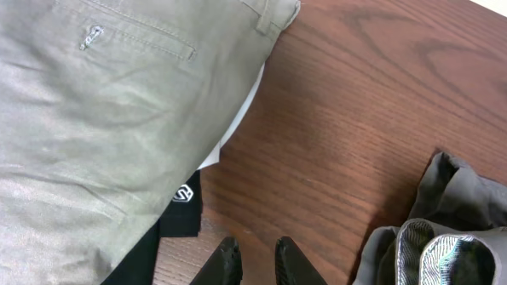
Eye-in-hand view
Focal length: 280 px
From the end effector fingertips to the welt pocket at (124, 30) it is 19.6 cm.
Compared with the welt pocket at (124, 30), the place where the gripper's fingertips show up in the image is lower.
